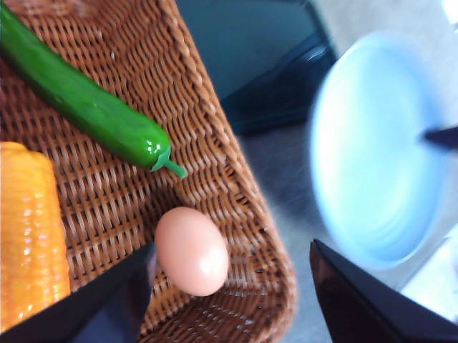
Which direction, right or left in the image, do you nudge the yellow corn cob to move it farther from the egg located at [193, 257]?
Left.
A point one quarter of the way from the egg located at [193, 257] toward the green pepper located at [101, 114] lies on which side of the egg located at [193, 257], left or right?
Left.
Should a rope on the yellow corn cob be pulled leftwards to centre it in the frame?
No.
